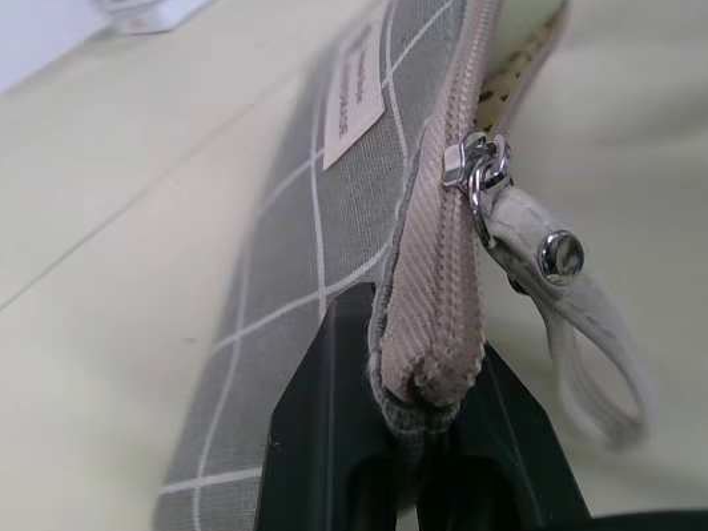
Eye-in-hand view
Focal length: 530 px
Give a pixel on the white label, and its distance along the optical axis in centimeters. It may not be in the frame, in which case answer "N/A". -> (361, 93), 14.8 cm
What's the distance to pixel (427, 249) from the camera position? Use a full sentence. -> Pixel (427, 249) lies at roughly 6.9 cm from the camera.
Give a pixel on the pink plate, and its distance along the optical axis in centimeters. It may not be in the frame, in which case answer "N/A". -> N/A
